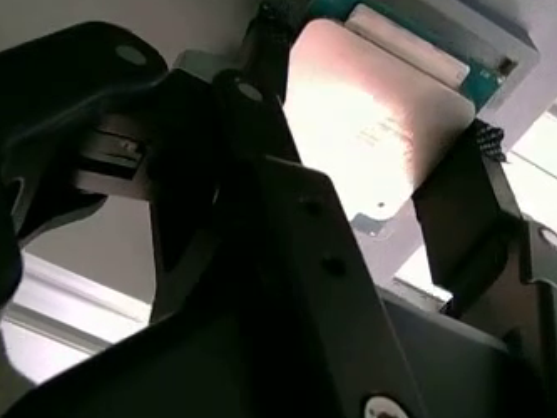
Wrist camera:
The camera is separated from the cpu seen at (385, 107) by one hundred thirty-nine millimetres.
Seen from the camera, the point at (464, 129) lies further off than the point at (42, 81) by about fifty millimetres.
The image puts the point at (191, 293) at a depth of ninety-five millimetres.
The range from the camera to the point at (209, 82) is one hundred twelve millimetres.
